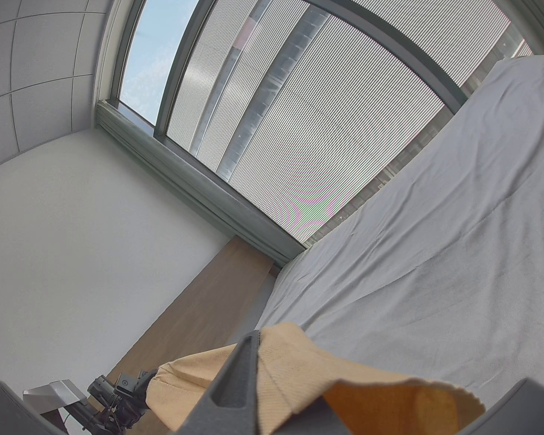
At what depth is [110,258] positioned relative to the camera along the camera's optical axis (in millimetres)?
940

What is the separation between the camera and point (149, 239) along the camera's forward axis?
3.872ft

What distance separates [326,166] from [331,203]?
9.86 inches

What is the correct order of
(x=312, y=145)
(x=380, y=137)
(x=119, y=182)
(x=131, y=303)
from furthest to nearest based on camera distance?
(x=119, y=182), (x=312, y=145), (x=380, y=137), (x=131, y=303)

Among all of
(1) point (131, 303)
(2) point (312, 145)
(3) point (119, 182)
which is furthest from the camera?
(3) point (119, 182)

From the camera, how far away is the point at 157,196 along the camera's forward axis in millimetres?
1456

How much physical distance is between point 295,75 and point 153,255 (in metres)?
1.449

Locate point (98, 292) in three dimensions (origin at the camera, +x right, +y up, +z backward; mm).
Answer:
(-972, -408, -773)

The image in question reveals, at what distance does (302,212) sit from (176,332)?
113.2 cm

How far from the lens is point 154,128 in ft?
5.009

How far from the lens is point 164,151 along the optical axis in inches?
55.02

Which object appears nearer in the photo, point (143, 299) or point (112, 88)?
point (143, 299)

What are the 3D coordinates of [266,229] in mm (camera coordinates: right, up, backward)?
(-40, -87, -1418)

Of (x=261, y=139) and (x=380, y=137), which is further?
(x=261, y=139)

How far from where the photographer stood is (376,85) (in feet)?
2.900

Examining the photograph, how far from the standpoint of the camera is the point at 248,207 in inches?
56.88

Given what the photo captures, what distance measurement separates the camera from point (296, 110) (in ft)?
3.644

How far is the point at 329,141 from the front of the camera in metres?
1.123

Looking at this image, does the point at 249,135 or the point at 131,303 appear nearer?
the point at 131,303

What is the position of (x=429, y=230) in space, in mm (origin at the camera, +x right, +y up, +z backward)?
(446, -28, -452)

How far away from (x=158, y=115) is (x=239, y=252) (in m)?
1.398

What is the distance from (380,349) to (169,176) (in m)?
1.692

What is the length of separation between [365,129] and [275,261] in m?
1.138
